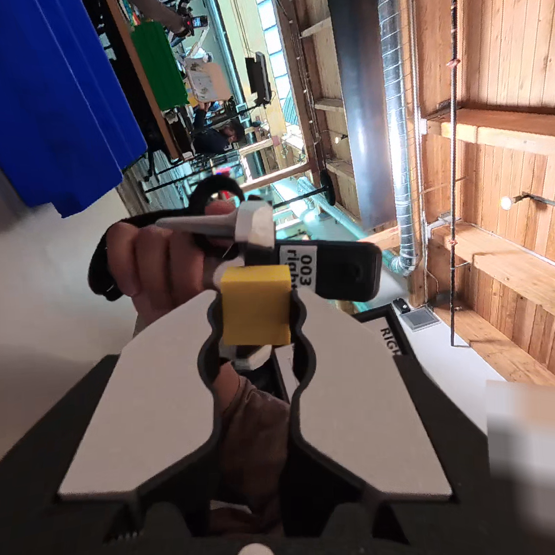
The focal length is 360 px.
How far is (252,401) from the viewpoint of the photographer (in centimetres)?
44.3

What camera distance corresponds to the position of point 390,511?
5.7cm

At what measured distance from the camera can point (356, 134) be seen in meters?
4.42

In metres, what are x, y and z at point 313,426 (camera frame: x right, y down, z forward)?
(0.007, 0.031, 0.071)

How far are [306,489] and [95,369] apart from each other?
2.25 inches

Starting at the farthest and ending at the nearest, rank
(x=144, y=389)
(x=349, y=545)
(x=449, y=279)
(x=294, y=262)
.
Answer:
(x=449, y=279) → (x=294, y=262) → (x=144, y=389) → (x=349, y=545)

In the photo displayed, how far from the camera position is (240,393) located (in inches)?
17.33

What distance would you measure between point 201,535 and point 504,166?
416.0 centimetres

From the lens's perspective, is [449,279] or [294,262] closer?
[294,262]

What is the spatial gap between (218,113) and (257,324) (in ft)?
12.66

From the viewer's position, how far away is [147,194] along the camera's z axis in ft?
12.80

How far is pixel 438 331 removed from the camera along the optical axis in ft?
15.65

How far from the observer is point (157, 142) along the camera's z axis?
71.01 inches

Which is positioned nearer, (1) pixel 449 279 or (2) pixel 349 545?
(2) pixel 349 545

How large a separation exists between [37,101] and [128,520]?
1.187 ft

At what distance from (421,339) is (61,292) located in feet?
16.18

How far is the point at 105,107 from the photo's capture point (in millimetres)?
490

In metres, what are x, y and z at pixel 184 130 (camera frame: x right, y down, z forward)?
(-0.422, -0.647, 1.671)

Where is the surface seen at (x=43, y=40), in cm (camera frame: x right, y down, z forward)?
(-18.3, -18.2, 29.3)

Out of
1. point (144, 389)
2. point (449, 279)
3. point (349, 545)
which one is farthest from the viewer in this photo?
point (449, 279)

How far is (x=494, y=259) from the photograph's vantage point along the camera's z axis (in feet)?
12.34

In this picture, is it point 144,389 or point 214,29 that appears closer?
point 144,389

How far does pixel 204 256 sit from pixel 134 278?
0.164 feet
